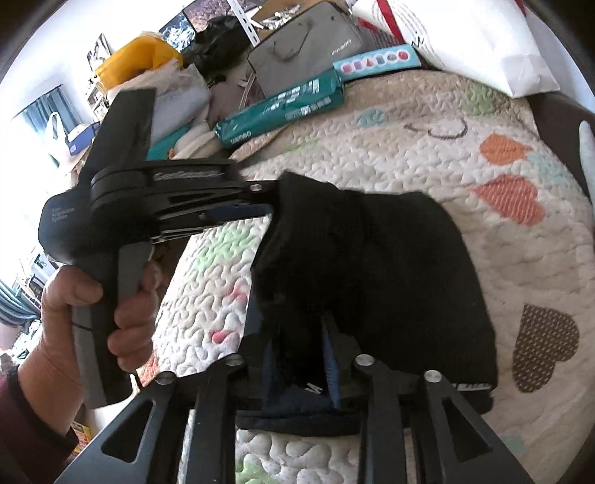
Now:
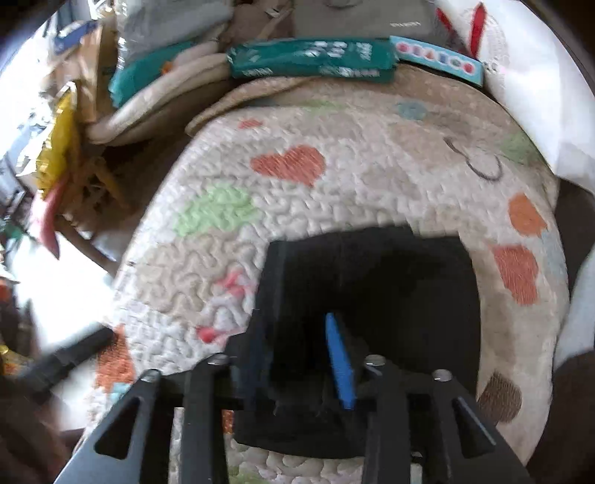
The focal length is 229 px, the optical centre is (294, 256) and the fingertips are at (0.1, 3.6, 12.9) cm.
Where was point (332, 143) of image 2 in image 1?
[307, 170]
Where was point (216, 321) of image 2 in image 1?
[224, 324]
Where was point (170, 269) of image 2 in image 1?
[191, 297]
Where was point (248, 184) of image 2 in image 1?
[246, 221]
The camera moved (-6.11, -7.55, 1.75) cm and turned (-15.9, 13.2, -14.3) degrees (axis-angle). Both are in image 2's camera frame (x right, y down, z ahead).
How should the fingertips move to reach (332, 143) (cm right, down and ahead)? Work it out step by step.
In image 1: (307, 170)
Lens distortion: too large to triangulate
Depth ≈ 28.7 cm
Right of the camera ≈ 5.3 cm
Down from the camera ≈ -15.7 cm
Offset = (right, down, depth) - fingertips = (5.3, -15.7, 28.7) - (0.1, 3.6, 12.9) = (5.2, -19.3, 15.8) cm
Between the fingers? no
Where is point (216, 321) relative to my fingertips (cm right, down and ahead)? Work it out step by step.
In image 1: (224, 324)
Lens distortion: small
Without the rotation = (224, 324) rotated by (15.9, -13.2, 14.3) degrees = (156, 235)
Disparity in y = 235 - 321 = -86 px
Pixels from centre = 235 - 256 = -21 px
Depth = (focal length * move down - pixels from centre * move ahead) / disparity = (229 * (-7.55) - (-21) * 1.75) / (-86) = (-1728.95 - (-36.75)) / (-86) = -1692.2 / (-86) = 19.7 cm
Right of the camera ≈ -7.2 cm
Down from the camera ≈ 6.0 cm
Offset = (right, down, depth) - fingertips = (-7.2, 6.0, 19.7) - (0.1, 3.6, 12.9) = (-7.3, 2.4, 6.8) cm
Between the fingers? no
